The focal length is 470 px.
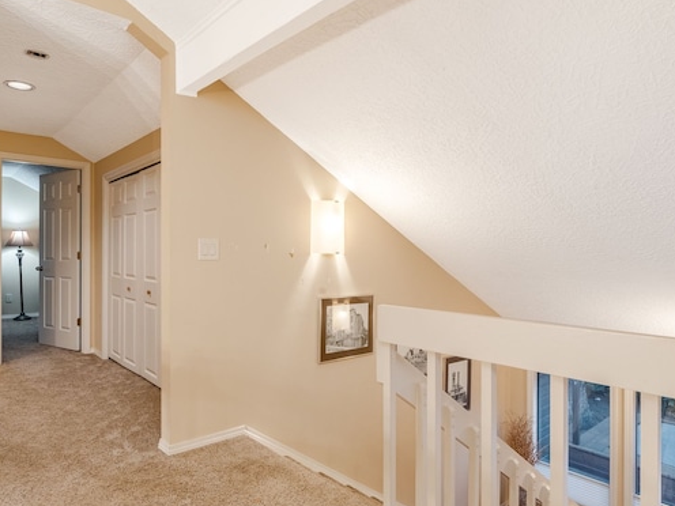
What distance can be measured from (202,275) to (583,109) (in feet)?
6.22

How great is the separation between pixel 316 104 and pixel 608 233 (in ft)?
5.33

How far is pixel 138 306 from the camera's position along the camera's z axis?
3.80m

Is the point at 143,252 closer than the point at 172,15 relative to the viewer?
No

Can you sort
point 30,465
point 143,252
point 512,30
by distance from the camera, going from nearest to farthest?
point 512,30 < point 30,465 < point 143,252

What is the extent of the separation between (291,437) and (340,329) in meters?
0.81

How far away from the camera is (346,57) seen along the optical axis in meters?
2.11

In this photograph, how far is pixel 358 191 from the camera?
3267mm

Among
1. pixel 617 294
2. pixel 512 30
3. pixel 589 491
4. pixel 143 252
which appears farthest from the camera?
pixel 589 491

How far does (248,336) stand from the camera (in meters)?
2.73

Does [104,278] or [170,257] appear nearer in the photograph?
[170,257]

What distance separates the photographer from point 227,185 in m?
2.63

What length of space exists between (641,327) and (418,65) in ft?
7.75

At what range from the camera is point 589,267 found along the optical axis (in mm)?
2809

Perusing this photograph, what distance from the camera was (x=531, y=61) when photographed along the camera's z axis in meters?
1.76

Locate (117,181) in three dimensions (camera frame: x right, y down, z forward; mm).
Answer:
(-2033, -657, 4188)

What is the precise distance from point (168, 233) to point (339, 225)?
1.21 meters

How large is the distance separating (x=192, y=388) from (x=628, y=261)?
2425 millimetres

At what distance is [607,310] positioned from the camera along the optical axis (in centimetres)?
319

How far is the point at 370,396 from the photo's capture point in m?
3.59

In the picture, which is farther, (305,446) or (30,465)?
(305,446)

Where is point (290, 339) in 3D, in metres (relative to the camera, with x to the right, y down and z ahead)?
(-0.31, 0.56, 3.00)

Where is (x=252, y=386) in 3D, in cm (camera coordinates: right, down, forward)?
(-51, 81, 274)
